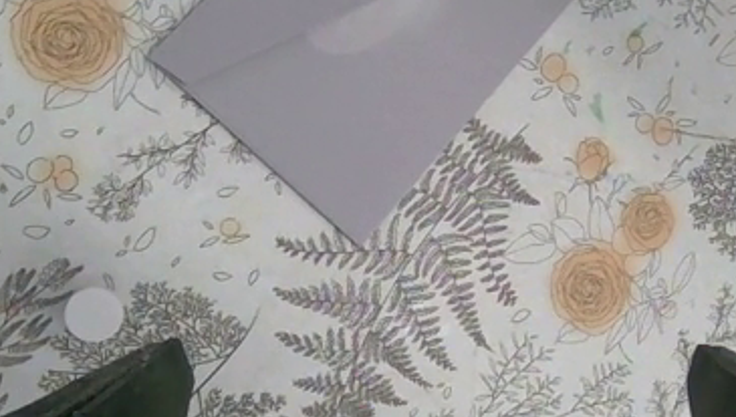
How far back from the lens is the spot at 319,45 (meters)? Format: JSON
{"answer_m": 0.354}
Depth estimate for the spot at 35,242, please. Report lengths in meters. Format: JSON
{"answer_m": 0.332}
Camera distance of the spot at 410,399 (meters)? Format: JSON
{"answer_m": 0.362}
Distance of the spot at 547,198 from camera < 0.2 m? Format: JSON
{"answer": false}
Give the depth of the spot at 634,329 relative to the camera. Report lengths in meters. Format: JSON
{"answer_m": 0.386}
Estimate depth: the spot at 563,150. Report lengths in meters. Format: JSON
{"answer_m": 0.381}
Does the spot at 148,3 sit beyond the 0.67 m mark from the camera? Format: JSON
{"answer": false}
